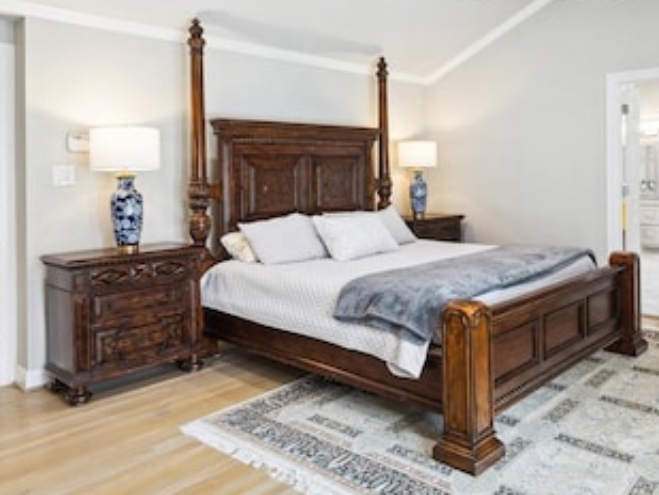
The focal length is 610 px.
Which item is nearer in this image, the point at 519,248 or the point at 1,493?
the point at 1,493

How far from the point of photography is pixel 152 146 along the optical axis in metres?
3.95

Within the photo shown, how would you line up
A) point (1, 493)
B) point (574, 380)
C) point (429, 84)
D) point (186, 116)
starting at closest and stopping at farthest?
point (1, 493) < point (574, 380) < point (186, 116) < point (429, 84)

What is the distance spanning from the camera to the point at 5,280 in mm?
4162

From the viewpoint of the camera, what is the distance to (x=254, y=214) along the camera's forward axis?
4878 millimetres

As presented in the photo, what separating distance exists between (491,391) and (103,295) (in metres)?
2.33

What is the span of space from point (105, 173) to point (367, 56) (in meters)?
2.66

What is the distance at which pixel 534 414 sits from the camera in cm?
325

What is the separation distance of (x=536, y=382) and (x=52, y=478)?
7.64 ft

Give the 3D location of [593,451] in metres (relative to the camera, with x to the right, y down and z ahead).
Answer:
(1.25, 0.94, 2.81)

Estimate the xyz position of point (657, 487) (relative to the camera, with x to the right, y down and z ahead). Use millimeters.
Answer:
(1367, 987, 2472)

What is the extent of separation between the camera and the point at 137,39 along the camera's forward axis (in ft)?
14.1

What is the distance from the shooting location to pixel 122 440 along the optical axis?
10.8 feet

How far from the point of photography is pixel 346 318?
328cm

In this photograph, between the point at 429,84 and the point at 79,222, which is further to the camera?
the point at 429,84

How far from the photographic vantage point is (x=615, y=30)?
4.84 metres

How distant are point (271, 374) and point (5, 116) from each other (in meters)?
2.35

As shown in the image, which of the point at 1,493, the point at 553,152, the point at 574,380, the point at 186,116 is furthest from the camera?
the point at 553,152

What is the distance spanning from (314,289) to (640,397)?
196cm

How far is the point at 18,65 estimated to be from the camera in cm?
397

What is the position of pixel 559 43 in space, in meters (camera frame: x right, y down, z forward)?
(2.13, -1.88, 5.23)

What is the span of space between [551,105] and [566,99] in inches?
6.2

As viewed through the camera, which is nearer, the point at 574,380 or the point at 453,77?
the point at 574,380
